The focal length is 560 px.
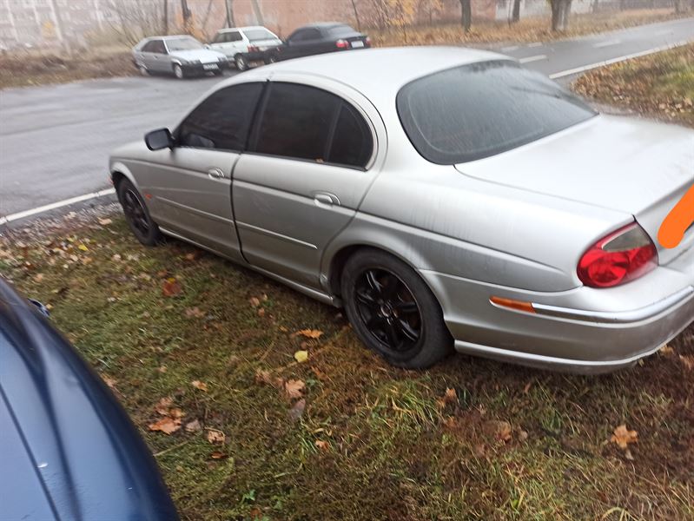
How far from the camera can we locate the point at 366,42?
15.6 meters

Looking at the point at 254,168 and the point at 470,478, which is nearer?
the point at 470,478

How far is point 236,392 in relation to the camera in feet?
9.99

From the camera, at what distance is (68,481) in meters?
1.51

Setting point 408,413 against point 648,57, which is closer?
point 408,413

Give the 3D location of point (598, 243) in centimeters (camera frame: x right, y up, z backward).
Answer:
(97, 6, -213)

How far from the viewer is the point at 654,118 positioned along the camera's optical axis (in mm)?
7996

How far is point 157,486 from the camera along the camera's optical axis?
168 cm

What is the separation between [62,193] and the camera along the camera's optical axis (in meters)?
6.80

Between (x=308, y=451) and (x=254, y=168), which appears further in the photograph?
(x=254, y=168)

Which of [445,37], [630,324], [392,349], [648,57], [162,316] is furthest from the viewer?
[445,37]

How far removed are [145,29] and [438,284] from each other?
56.2ft

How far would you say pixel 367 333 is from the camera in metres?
3.15

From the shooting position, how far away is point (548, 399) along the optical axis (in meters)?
2.71

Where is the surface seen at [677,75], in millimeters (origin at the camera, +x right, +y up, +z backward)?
(5926, 3321, -9953)

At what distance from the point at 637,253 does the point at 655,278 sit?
0.47ft

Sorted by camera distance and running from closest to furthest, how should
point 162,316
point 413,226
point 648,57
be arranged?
point 413,226
point 162,316
point 648,57

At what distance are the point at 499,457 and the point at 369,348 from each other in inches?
39.4

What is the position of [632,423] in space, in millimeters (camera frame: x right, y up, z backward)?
(1316, -750, -2561)

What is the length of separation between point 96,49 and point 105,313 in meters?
15.7

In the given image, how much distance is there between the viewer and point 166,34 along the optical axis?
16.9 metres

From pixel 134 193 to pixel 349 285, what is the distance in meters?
2.64

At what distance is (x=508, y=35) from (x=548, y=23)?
141cm
